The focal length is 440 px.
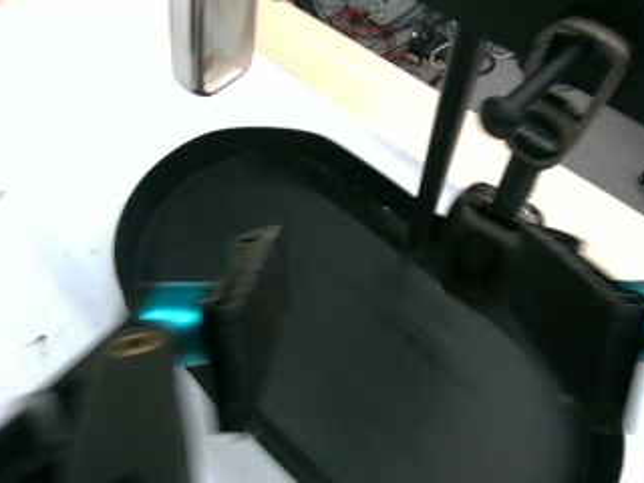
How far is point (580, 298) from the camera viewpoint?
0.260 feet

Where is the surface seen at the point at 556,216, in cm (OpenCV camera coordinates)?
(16.8, -1.8, 30.1)

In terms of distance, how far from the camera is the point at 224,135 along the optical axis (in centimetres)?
28.8

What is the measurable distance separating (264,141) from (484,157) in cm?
16.5

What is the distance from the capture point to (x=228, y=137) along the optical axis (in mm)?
290

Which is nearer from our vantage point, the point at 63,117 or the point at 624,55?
the point at 624,55

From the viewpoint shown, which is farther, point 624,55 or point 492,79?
point 492,79

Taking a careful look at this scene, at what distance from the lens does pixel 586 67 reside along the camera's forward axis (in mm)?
97

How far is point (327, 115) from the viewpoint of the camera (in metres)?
0.330

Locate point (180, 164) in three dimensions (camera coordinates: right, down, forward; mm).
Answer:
(-90, -50, 288)

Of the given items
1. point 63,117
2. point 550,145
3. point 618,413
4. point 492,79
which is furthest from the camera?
point 492,79

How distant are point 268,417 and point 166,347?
7.08 inches

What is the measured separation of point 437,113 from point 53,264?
24.6 cm

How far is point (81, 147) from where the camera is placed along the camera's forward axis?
324 mm

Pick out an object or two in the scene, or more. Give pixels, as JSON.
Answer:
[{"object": "dark utensil", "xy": [522, 125]}]

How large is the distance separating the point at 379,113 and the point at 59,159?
23.7 centimetres

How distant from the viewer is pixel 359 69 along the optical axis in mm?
378

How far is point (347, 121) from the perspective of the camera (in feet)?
1.072
